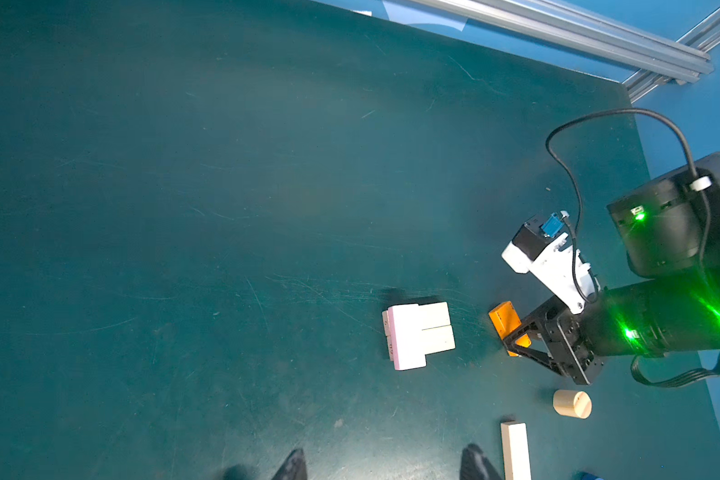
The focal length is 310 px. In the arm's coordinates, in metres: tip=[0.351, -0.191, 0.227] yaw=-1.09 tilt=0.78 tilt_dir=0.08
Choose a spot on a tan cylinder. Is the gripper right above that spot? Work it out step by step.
Tan cylinder: pixel (573, 404)
Going straight down, the gripper lands at: (300, 391)
Error right in the picture ~ 0.317 m
Error up in the picture ~ -0.024 m
Picture right, in the arm's axes = (cos(yaw), sin(yaw)) = (cos(-1.09), sin(-1.09)) = (0.462, -0.887)
Picture up, in the arm's axes = (-sin(yaw), cos(yaw)) = (0.887, 0.462)
Move = error right * picture right + error up * picture up = 0.317 * (0.462, -0.887) + (-0.024) * (0.887, 0.462) = (0.125, -0.292) m
Goal = tip + move = (0.351, -0.191) + (0.125, -0.292) = (0.476, -0.483) m
Distance to move = sqrt(0.125**2 + (-0.292)**2) = 0.318 m
Lined up (within 0.02 m)? 0.318 >= 0.02, so no
